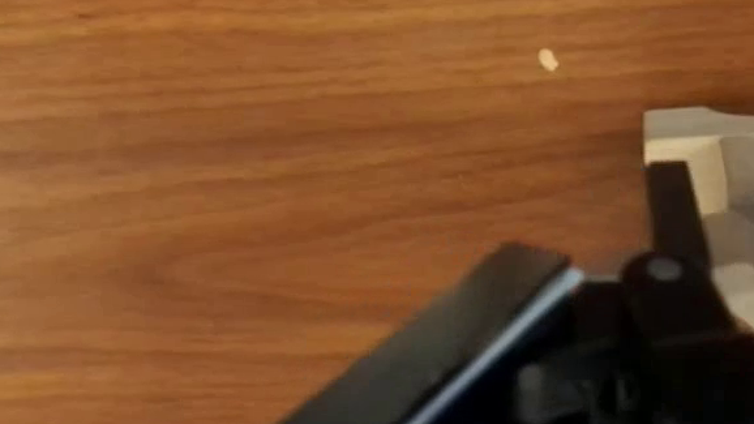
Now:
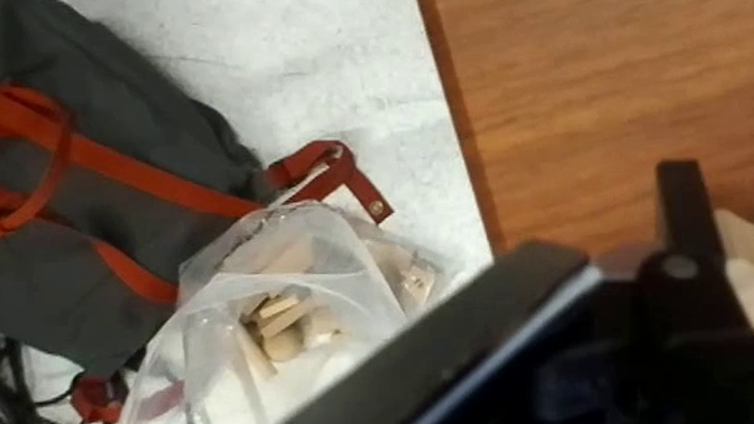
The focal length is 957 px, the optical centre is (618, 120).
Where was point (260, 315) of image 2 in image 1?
out of view
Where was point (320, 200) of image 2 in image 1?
out of view
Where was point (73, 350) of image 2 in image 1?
out of view
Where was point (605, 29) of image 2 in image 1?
out of view
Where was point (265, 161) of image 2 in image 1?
out of view
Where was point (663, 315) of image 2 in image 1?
on the gripper
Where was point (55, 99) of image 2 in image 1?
out of view
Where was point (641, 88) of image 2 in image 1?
out of view
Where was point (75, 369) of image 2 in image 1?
out of view
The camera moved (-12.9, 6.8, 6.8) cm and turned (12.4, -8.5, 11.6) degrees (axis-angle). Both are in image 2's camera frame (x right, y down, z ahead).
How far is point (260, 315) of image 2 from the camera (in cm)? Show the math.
In image 1: out of view, so can't triangulate
Estimated depth ≈ 89.0 cm
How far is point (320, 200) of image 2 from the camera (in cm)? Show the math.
In image 1: out of view, so can't triangulate
Estimated depth ≈ 97.0 cm
